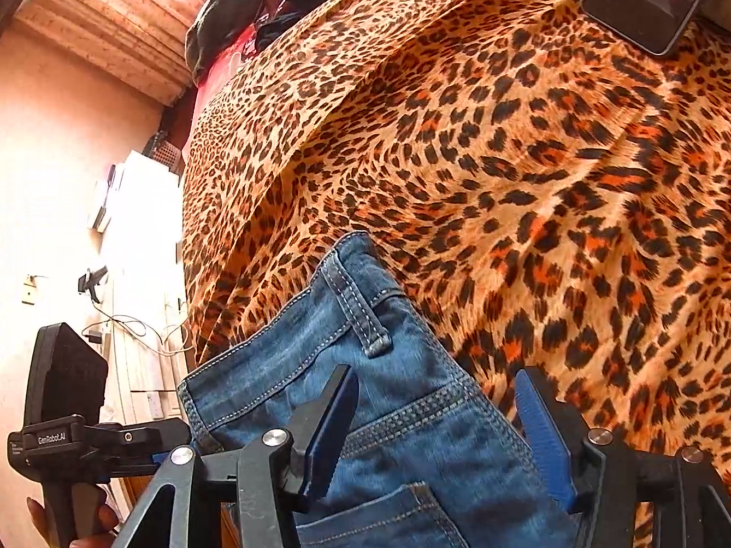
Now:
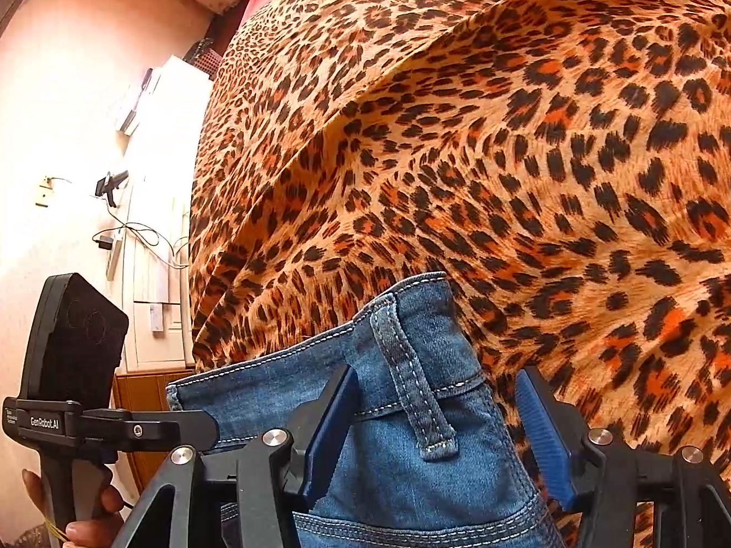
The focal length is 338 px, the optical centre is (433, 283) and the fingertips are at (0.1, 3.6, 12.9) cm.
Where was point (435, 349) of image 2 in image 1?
[365, 273]
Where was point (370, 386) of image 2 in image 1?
[326, 322]
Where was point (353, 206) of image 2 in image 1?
[307, 219]
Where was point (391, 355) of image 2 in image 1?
[337, 287]
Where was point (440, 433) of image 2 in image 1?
[377, 332]
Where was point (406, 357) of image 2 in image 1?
[347, 284]
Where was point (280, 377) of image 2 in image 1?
[266, 347]
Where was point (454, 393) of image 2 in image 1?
[381, 298]
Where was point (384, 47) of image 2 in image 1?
[314, 110]
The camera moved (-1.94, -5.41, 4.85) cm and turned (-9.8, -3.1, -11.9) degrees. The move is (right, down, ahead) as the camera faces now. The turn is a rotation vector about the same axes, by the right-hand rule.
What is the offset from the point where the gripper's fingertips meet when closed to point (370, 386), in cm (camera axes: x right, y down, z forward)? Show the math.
In image 1: (326, 322)
Lens distortion: small
With the camera's turn undone = (326, 322) rotated by (9.8, 3.1, 11.9) degrees = (346, 244)
Disparity in y = 244 - 386 = -142 px
Pixels from centre = 244 - 283 = -39 px
Depth = (focal length * move down - pixels from centre * move ahead) / disparity = (338 * (-5.41) - (-39) * 4.85) / (-142) = (-1828.58 - (-189.15)) / (-142) = -1639.43 / (-142) = 11.5 cm
Right of the camera = (x - centre x) * depth / focal length = (370 - 433) * 11.5 / 338 = -2.1 cm
Down from the camera = (y - centre y) * depth / focal length = (386 - 283) * 11.5 / 338 = 3.5 cm
Offset = (right, down, depth) - fingertips = (-2.1, 3.5, 11.5) - (0.1, 3.6, 12.9) = (-2.2, -0.1, -1.4) cm
If I closed now, would that point be between the fingertips? maybe
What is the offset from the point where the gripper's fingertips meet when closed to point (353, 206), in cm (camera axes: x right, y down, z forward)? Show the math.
In image 1: (307, 219)
Lens distortion: too large to triangulate
Depth by eye ~ 14.9 cm
Right of the camera = (x - centre x) * depth / focal length = (353 - 433) * 14.9 / 338 = -3.5 cm
Down from the camera = (y - centre y) * depth / focal length = (206 - 283) * 14.9 / 338 = -3.4 cm
Offset = (right, down, depth) - fingertips = (-3.5, -3.4, 14.9) - (0.1, 3.6, 12.9) = (-3.6, -7.0, 2.0) cm
If I closed now, would that point be between the fingertips? no
